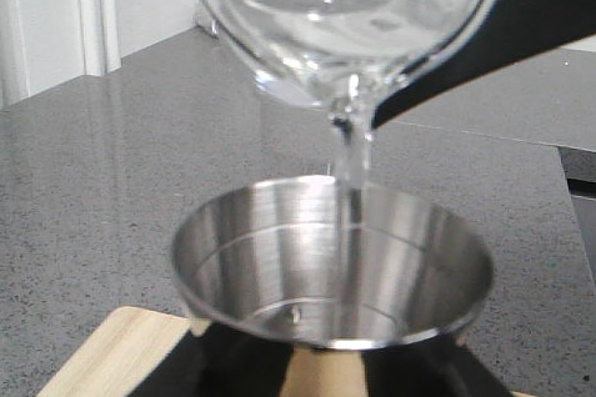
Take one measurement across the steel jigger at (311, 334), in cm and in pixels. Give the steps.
Real size ≈ 4.1 cm
Endpoints: (174, 266), (428, 393)
Size in pixels = sqrt((428 - 174)^2 + (393 - 266)^2) = 284 px
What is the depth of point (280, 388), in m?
0.08
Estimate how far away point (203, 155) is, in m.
0.63
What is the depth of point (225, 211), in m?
0.11
